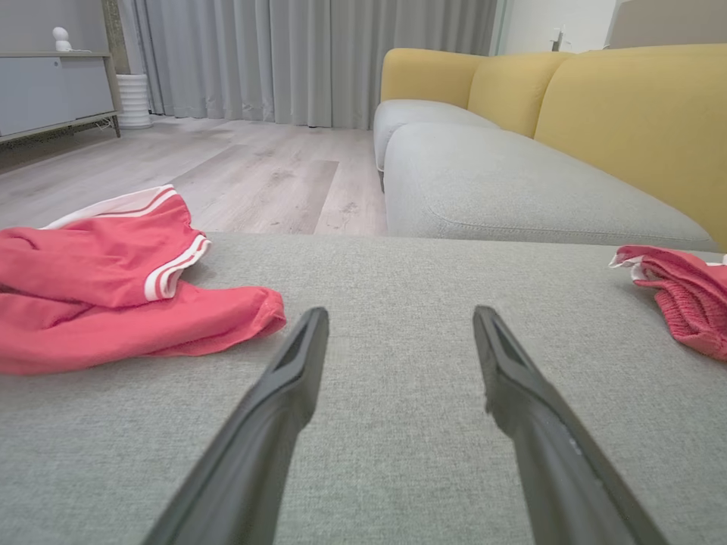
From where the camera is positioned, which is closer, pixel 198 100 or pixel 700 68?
pixel 700 68

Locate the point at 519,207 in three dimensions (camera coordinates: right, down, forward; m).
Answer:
(0.267, -0.112, 0.615)

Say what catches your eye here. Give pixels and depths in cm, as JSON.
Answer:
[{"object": "folded garment", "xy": [725, 310], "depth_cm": 22.1}, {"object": "yellow-backed sofa", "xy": [708, 129], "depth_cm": 68.6}, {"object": "wooden floor", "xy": [217, 166], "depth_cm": 210.5}]

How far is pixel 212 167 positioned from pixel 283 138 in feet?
3.233

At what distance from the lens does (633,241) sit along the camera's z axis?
584 millimetres

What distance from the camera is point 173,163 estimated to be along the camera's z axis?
210.0cm

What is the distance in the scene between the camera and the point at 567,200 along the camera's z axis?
0.645m

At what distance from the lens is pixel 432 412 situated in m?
0.190

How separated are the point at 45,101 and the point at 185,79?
5.604ft

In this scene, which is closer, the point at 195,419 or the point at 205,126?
the point at 195,419

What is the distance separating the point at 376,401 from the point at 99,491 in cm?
12.7

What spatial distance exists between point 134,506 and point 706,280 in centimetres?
36.2

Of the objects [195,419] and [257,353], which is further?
[257,353]

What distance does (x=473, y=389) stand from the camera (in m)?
0.204

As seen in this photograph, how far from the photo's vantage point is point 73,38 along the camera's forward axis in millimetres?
2532

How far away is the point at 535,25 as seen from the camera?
230.4cm

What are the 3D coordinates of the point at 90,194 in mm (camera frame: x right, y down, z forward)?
(-1112, -316, 1596)

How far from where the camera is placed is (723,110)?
2.154 ft
